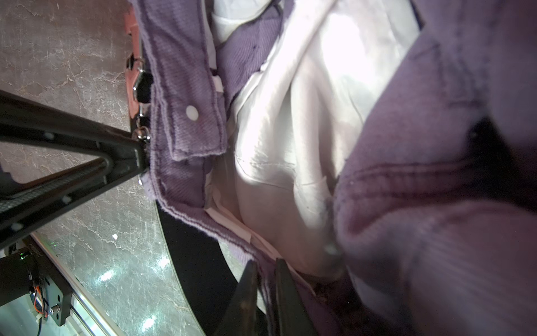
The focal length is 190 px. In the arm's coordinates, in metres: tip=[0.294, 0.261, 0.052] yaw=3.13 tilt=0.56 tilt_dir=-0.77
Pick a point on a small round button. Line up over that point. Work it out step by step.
Small round button: at (193, 114)
Spot straight below the gripper: (266, 273)
Offset right in the picture ~ -0.042 m
Offset up in the picture ~ 0.075 m
Picture right, in the arm's axes = (cos(yaw), sin(yaw)) = (cos(3.13), sin(3.13)) = (-1.000, 0.012)
Picture up, in the arm's axes = (-sin(yaw), cos(yaw)) = (-0.012, -1.000)
Move = offset right * picture right + offset up * picture up = -0.042 * (-1.000, 0.012) + 0.075 * (-0.012, -1.000) = (0.041, -0.076) m
Target = tip + move = (0.294, 0.261) + (0.041, -0.076) = (0.335, 0.185) m
Distance to move = sqrt(0.041**2 + (-0.076)**2) = 0.086 m
Lined up before the move (within 0.02 m)? 0.086 >= 0.02, so no
